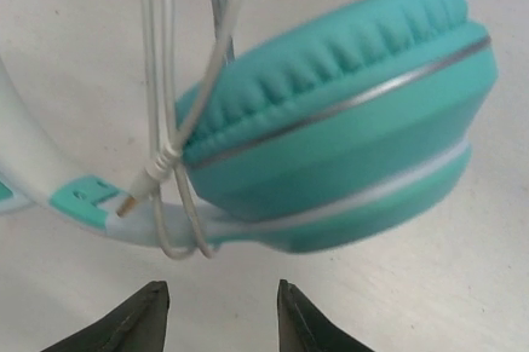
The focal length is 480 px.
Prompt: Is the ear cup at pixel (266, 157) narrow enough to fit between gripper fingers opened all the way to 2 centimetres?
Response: no

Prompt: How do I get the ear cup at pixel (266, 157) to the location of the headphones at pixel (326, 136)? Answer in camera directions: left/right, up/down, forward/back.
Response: 1.5 centimetres to the right, 0.4 centimetres up and 0.7 centimetres back

